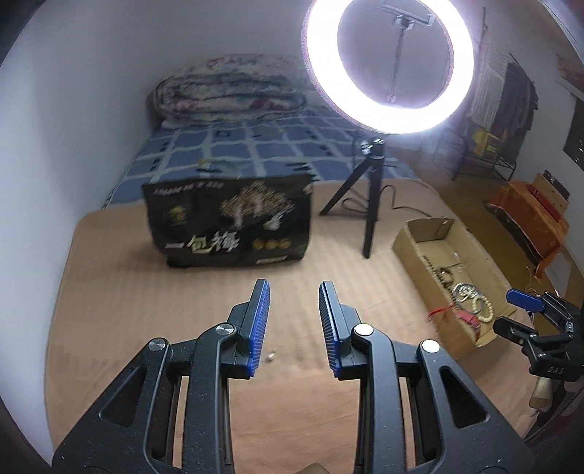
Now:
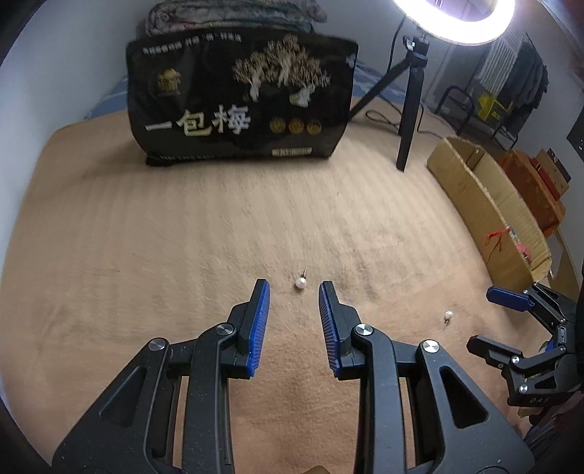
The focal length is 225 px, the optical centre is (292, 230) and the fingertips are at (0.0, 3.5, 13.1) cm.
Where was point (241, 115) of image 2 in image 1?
[231, 238]
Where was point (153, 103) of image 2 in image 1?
[168, 229]
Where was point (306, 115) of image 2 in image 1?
[278, 235]
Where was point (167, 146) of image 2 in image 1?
[181, 257]
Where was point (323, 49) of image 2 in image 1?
[285, 185]
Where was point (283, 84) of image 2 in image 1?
[257, 216]
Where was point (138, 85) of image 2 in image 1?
[154, 213]
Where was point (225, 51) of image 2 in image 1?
[213, 195]
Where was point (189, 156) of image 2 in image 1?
[198, 264]
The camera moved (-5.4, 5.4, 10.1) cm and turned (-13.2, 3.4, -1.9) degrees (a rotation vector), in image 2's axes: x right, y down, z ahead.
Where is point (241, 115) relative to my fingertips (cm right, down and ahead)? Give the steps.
Match in image 1: (231, 238)
Lens distortion: too large to triangulate
Depth: about 20.3 cm
Right of the camera: about -5.3 cm
Down from the camera: about -11.7 cm
From the fingertips = (right, down, depth) - fingertips = (-5.3, -11.7, 20.3) - (0.0, 3.5, 13.1) = (-5.3, -15.2, 7.2) cm
Would closing now pinch that exact spot? no
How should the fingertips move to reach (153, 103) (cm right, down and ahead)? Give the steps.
Match in image 1: (168, 229)
Lens distortion: too large to triangulate
Depth: about 16.4 cm
Right of the camera: about -13.8 cm
Down from the camera: about -12.5 cm
From the fingertips = (right, down, depth) - fingertips = (-13.8, -12.5, 16.4) - (0.0, 3.5, 13.1) = (-13.8, -16.0, 3.3) cm
Would closing now pinch that exact spot? no
